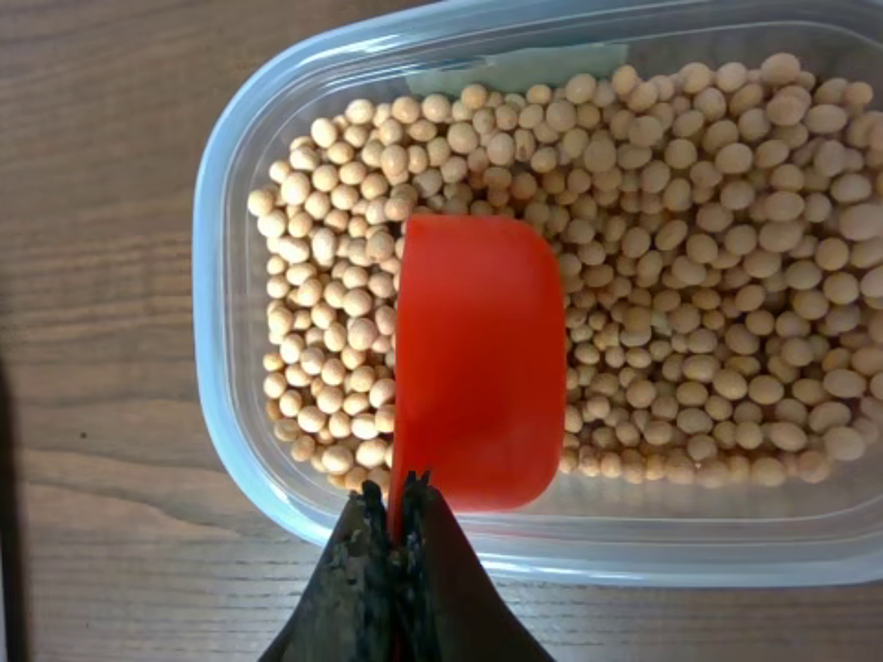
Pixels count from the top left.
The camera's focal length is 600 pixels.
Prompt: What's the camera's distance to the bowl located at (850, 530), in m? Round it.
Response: 0.11 meters from the camera.

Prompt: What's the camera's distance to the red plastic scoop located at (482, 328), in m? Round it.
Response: 0.11 meters from the camera.

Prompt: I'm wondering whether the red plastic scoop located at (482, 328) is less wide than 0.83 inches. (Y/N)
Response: N

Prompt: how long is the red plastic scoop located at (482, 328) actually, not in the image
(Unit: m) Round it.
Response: Probably 0.06 meters.

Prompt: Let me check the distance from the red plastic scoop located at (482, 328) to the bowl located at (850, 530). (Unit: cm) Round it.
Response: Roughly 8 centimeters in a straight line.

